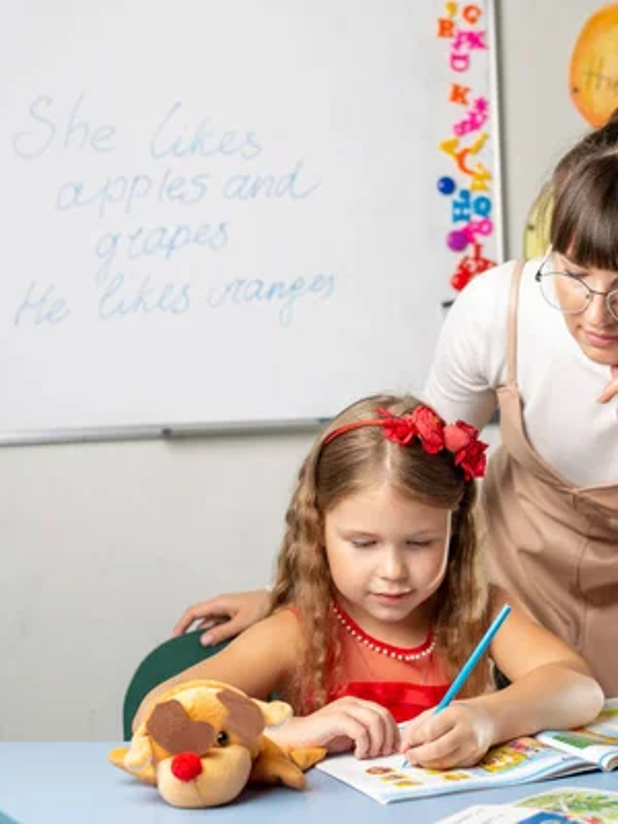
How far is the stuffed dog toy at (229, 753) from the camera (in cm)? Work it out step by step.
Edge pixels: (108, 753), (325, 753)
True span ≈ 17.6 cm
Span in pixels = 325 - 108 = 217 px
Focal length ≈ 1350 px
Distance = focal length * true span / span in pixels = 1350 * 17.6 / 217 = 109.5 cm
